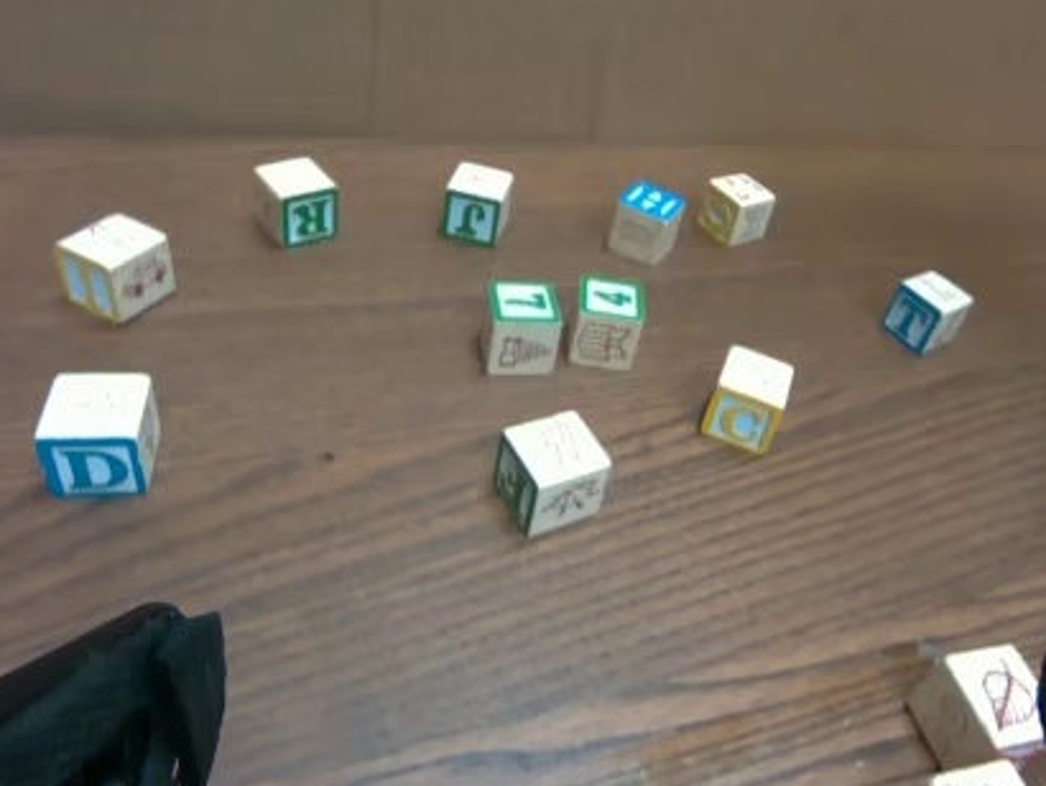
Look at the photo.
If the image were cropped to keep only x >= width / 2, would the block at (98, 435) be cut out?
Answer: yes
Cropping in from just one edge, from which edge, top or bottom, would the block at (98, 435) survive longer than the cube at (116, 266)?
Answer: top
